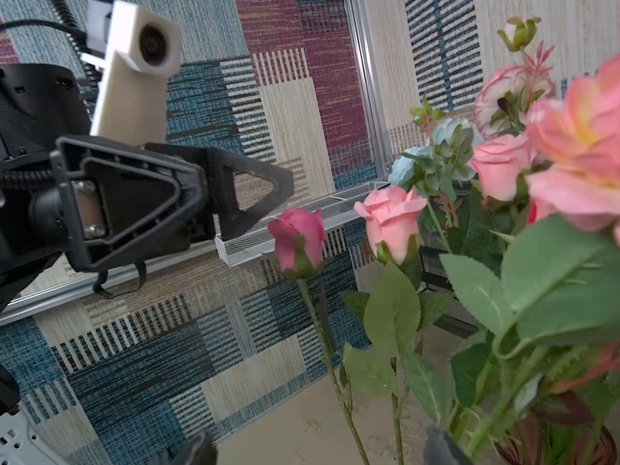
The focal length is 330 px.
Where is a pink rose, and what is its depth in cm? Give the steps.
Position in the image: (392, 208)
Edges: (354, 207), (418, 231)
Size in pixels = sqrt((418 - 354)^2 + (231 - 207)^2) = 68 px
Real size: about 5.2 cm
Distance from the camera = focal length * real size / size in pixels = 330 * 5.2 / 68 = 25.2 cm
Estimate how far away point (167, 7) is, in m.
0.62
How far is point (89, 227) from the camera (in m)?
0.17
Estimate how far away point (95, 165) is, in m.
0.16
